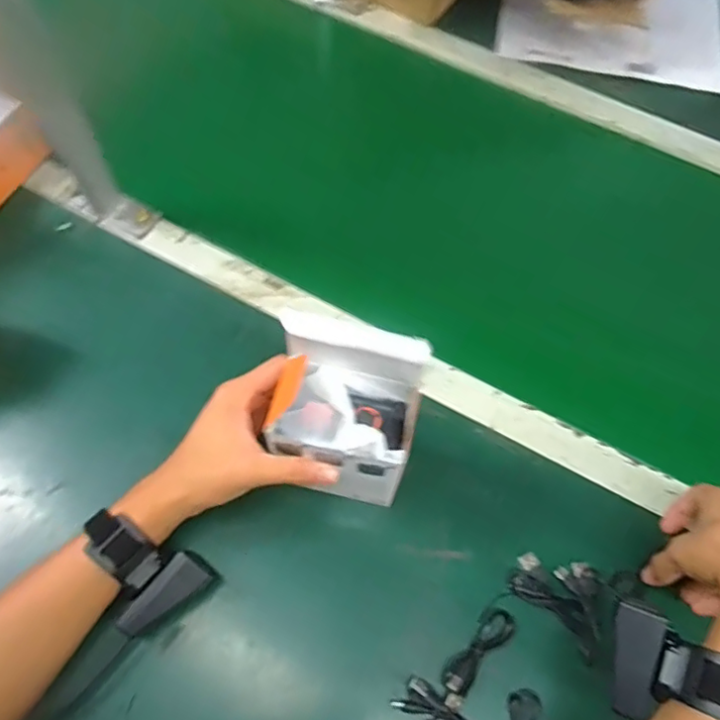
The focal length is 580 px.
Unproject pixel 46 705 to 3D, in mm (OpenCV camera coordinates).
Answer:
(-216, 238, 386)

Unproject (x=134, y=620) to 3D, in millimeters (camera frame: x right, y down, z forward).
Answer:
(-158, 183, 398)

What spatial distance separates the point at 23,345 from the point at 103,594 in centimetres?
26.7

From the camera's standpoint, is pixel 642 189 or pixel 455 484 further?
pixel 642 189

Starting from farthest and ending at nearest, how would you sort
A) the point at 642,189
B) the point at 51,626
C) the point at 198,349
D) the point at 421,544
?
1. the point at 642,189
2. the point at 198,349
3. the point at 421,544
4. the point at 51,626

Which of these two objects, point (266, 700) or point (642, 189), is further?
point (642, 189)

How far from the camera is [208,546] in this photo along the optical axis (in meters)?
0.447

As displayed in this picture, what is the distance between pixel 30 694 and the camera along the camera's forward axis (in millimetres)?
378

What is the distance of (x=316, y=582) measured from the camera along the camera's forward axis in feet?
1.494

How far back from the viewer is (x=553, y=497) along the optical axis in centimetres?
49.3

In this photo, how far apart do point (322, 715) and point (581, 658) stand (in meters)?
0.196

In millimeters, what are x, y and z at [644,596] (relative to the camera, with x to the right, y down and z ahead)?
(227, 189, 452)

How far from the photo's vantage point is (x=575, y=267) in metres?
0.779

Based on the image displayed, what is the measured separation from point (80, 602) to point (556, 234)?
0.686 metres

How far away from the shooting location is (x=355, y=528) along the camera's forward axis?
1.554ft

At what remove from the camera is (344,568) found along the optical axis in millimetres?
462

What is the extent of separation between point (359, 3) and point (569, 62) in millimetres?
282

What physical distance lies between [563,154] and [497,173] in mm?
83

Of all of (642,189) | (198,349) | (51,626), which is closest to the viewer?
(51,626)

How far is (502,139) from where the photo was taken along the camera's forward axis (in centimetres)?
77.9

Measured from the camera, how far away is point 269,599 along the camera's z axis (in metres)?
0.446

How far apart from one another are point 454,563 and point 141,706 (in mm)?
257

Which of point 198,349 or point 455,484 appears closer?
point 455,484
